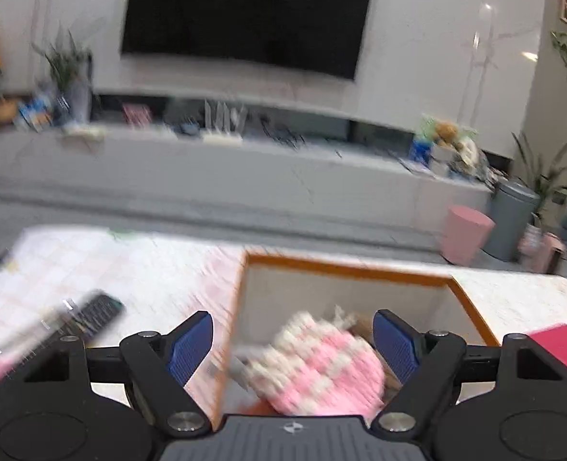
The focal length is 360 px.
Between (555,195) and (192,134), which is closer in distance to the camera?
(192,134)

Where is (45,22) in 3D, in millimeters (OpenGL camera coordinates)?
(-1367, 1182, -1465)

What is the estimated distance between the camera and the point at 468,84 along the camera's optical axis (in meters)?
1.738

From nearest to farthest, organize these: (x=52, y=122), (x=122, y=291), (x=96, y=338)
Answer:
(x=96, y=338) → (x=122, y=291) → (x=52, y=122)

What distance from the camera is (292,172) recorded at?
167.6cm

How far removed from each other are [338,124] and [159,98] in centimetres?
97.2

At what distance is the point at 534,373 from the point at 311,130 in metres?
1.893

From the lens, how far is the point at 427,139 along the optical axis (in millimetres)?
1846

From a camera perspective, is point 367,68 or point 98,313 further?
point 367,68

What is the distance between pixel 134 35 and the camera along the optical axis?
1.486m

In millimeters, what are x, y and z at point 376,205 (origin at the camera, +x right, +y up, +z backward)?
(464, 126, -1764)

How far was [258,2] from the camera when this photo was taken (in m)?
1.452

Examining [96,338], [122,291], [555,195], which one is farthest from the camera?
[555,195]

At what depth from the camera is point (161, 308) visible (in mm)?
401

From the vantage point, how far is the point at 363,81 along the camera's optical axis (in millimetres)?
1738

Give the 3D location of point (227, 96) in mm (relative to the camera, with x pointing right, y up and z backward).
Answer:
(-288, 689, -1748)

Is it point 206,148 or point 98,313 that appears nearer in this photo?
point 98,313

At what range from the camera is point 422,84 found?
1.743m

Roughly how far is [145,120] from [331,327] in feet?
5.963

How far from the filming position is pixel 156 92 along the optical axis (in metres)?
1.717

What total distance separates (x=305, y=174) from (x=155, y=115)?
87.6 cm

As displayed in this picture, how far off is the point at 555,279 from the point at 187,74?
5.825 feet

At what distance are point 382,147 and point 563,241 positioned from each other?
170.5cm
